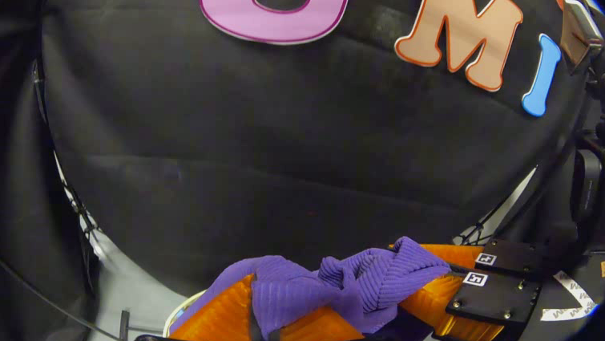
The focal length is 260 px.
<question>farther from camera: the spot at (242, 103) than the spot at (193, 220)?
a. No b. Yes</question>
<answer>a</answer>
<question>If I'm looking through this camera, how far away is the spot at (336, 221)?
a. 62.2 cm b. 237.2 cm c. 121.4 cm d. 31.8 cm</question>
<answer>a</answer>
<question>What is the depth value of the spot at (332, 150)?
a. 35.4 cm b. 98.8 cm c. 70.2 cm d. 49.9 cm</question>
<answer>d</answer>
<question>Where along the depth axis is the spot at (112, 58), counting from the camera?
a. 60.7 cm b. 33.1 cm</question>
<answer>b</answer>
